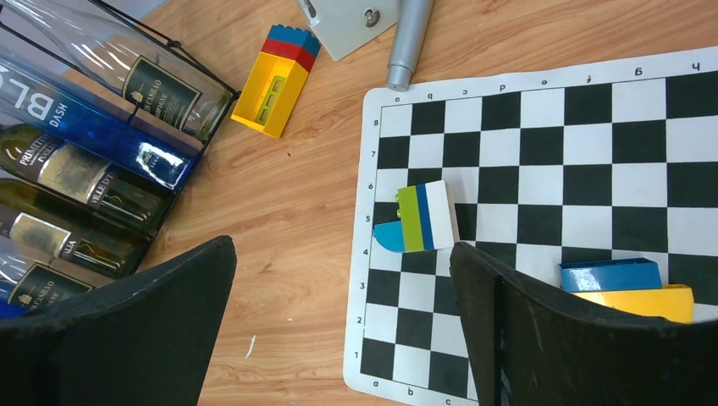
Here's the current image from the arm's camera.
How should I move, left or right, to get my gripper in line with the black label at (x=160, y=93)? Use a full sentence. The side of the gripper that the black label at (x=160, y=93) is on is the left.
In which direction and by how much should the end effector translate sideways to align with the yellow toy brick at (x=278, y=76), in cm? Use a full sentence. In the left-right direction, the yellow toy brick at (x=278, y=76) is displaced from the claw by 10.1 centimeters left.
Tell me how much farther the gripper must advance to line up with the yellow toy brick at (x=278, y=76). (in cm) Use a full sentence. Projected onto the approach axis, the distance from the fingertips to the yellow toy brick at (x=278, y=76) comes to 36.5 centimeters.
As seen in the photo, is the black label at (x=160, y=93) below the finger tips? No.
